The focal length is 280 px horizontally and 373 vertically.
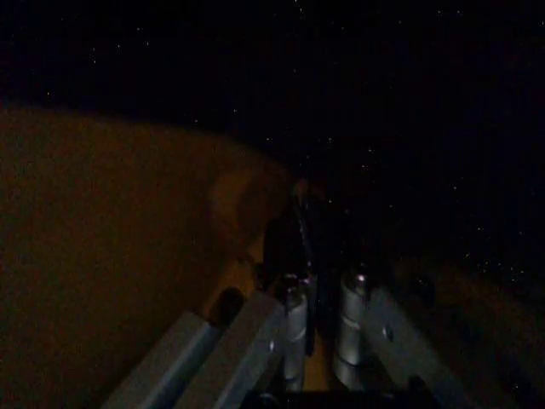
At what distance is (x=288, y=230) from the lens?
0.384ft
